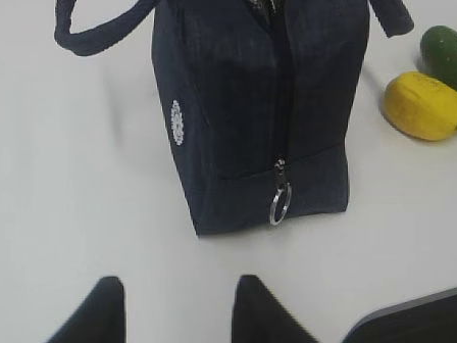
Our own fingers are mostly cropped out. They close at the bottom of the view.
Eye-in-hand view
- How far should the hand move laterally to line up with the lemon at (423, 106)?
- right: 21.9cm
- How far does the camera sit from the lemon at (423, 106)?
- 44.3cm
